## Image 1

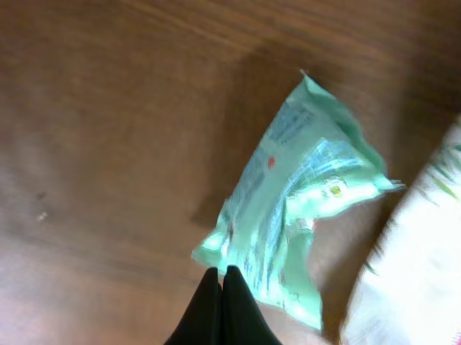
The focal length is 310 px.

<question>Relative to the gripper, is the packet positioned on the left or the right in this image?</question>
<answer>Right.</answer>
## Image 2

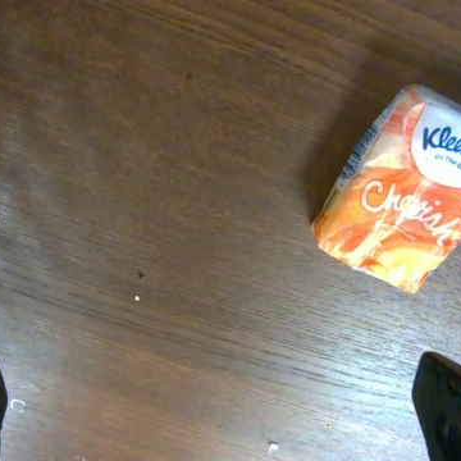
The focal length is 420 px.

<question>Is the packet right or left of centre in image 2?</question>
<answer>Right.</answer>
